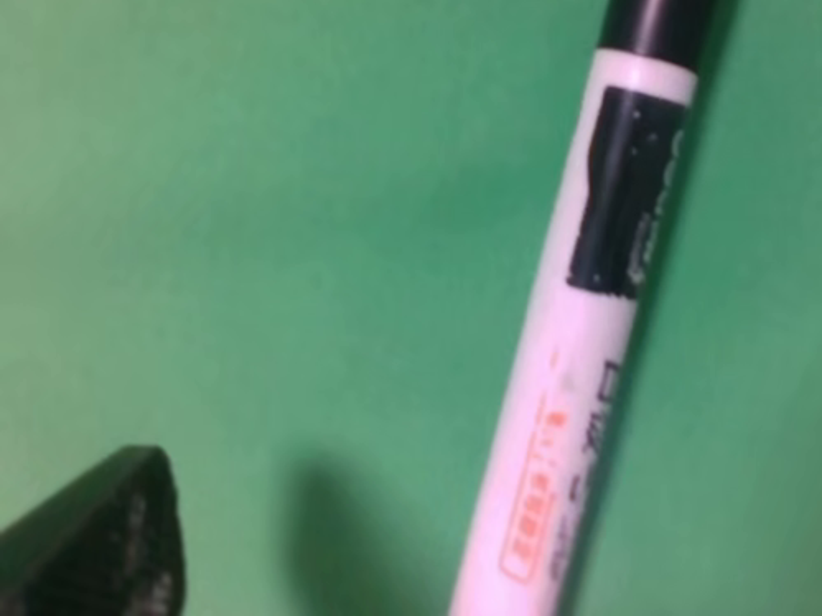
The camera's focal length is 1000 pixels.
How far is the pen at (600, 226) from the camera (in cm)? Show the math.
Physical span ≈ 1.5 cm
Endpoints: (554, 214), (654, 240)
Span in the image = √((654 − 554)² + (240 − 214)²) = 103 px
Depth = focal length × physical span / span in the image = 1000 × 1.5 / 103 = 14.6 cm
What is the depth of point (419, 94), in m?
0.149
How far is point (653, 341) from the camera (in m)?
0.152
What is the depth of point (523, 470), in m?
0.143
